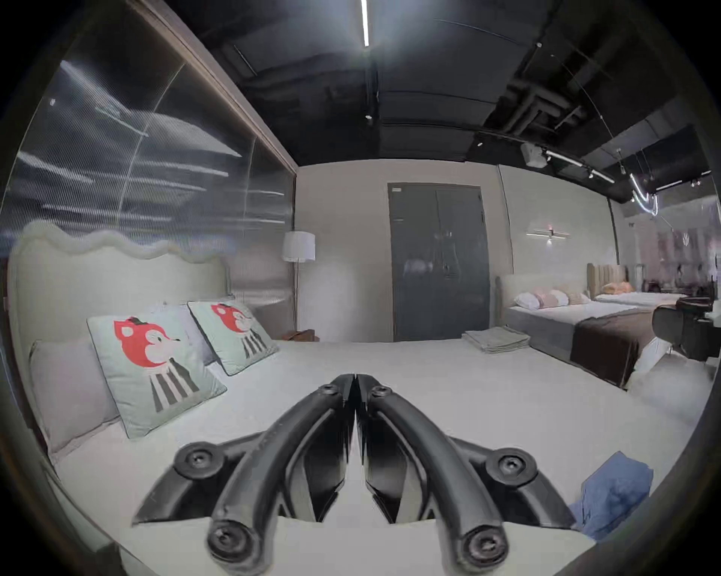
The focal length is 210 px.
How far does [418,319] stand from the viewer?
9.275 feet

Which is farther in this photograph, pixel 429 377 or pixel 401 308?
pixel 401 308

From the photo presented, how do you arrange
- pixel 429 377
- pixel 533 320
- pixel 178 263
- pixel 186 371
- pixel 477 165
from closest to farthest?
1. pixel 186 371
2. pixel 429 377
3. pixel 178 263
4. pixel 533 320
5. pixel 477 165

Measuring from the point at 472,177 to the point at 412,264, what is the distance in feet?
5.69

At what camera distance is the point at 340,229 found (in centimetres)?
289.6

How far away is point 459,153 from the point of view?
256.6 centimetres

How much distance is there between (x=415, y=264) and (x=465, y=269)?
2.412 ft

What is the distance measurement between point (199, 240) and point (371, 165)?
101.91 inches

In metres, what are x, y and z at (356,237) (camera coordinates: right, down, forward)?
(-0.065, -0.692, 2.880)

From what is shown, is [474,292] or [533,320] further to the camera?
[474,292]

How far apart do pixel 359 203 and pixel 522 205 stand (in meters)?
2.63

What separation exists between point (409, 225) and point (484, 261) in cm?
121.9

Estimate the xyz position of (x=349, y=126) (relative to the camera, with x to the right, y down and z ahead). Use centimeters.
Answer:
(-19.5, -264.0, 285.9)

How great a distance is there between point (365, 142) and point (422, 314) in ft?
9.07

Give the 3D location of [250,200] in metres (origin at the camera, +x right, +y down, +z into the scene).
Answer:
(-1.100, -0.867, 1.828)

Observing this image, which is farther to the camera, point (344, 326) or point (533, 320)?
point (344, 326)

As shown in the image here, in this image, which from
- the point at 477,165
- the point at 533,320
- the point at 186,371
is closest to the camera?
the point at 186,371

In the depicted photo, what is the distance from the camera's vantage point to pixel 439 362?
0.90 m

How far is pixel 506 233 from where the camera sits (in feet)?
8.86

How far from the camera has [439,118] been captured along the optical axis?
1.87m

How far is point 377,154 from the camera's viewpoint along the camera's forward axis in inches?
111.35

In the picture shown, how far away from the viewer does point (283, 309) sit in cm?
251.5

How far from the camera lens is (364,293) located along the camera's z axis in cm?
287.3
